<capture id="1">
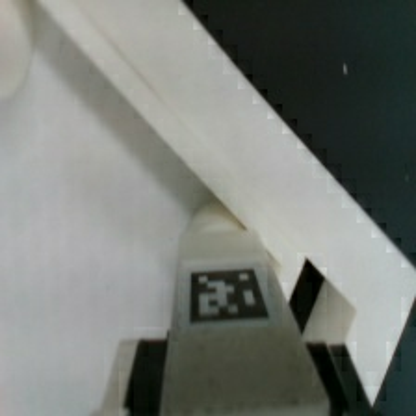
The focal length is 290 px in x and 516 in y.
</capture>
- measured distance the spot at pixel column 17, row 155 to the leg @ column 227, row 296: 11.4 cm
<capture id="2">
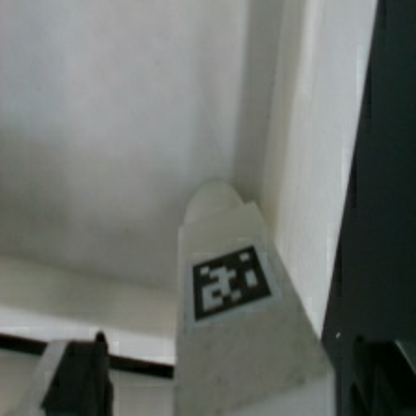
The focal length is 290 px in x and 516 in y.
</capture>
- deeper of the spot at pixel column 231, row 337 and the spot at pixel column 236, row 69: The spot at pixel column 236, row 69
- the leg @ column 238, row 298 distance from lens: 7.9 cm
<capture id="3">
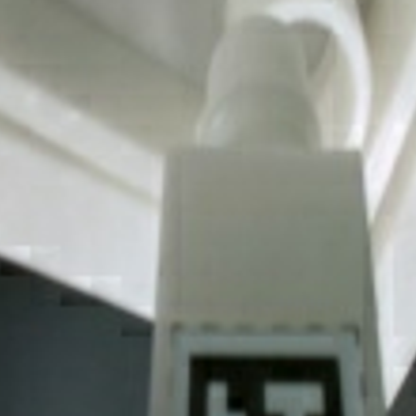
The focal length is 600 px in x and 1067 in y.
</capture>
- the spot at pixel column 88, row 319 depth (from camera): 19.3 cm
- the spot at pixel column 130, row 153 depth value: 14.3 cm
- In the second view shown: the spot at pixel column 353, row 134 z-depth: 11.7 cm
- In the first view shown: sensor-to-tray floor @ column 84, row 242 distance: 14.0 cm
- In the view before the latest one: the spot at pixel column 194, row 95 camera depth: 13.3 cm
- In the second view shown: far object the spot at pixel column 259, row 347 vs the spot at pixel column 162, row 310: The spot at pixel column 162, row 310
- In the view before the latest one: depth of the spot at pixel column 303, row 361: 6.1 cm
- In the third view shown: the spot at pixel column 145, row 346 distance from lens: 19.8 cm
